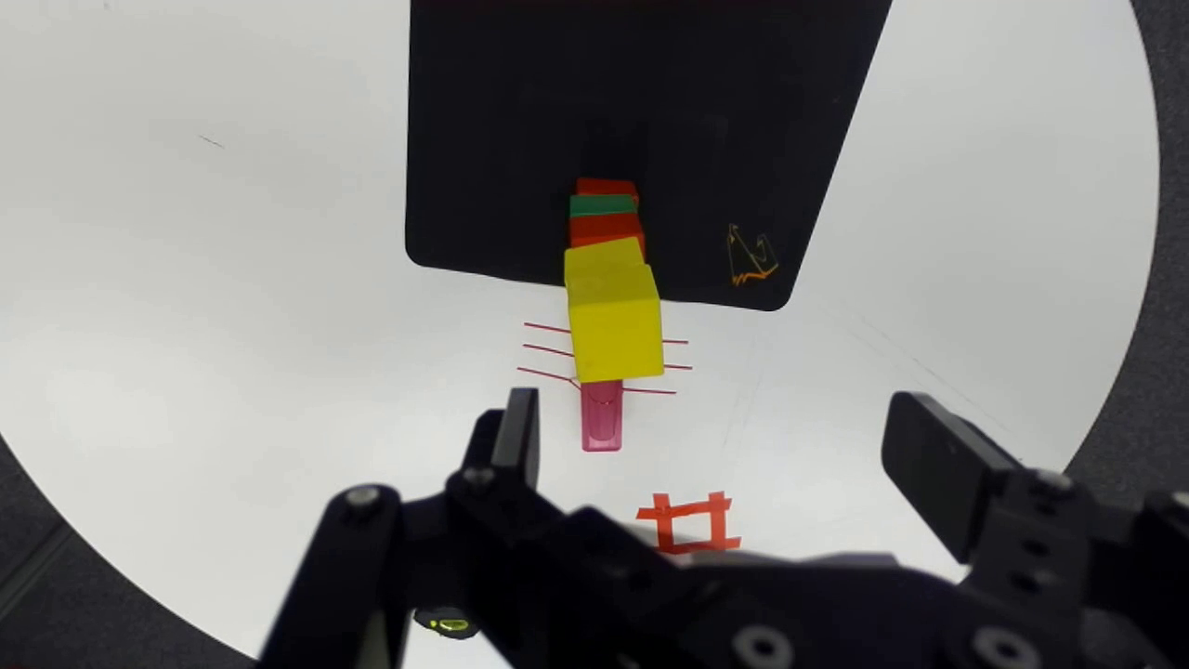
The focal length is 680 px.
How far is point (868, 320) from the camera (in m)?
0.657
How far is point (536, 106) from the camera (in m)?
0.551
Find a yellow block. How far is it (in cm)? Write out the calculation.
Position in the image: (617, 337)
Endpoints: (609, 264), (621, 378)
Span in the image = sqrt((621 - 609)^2 + (378 - 264)^2) = 115 px
Actual span: about 6.7 cm
Distance from the camera = focal length * actual span / span in the image = 680 * 6.7 / 115 = 39.6 cm
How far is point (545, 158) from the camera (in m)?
0.571
